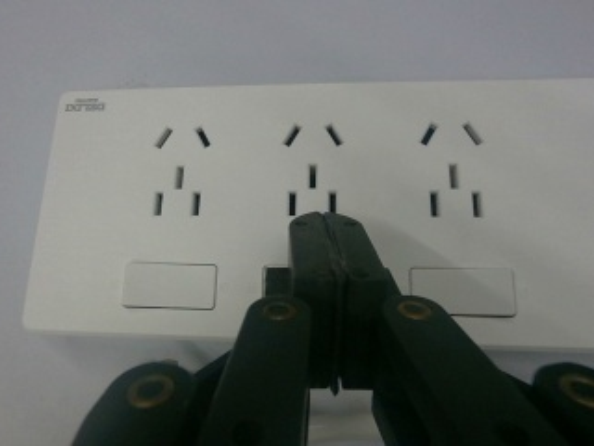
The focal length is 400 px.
**In terms of distance from the camera, does the point at (164,54) exceed the point at (450,99)?**
yes

**Compute the depth of the strip @ (544,168) in camera coordinates. Give it in cm. A rough figure will do. Spell it out.**
thirteen centimetres

**I want to know how far the point at (381,222) is from the camera. Give it in cm. A rough figure will do. Spell it out.**
thirteen centimetres

**If you measured from the camera, would the point at (80,214) or the point at (242,350) be closer?**
the point at (242,350)

**Can you tell how far the point at (431,309) is from the camera (cm)? A rough figure will do. Spell it out.**
seven centimetres

**Less than 10 centimetres between the lens and the point at (338,355)?**
yes

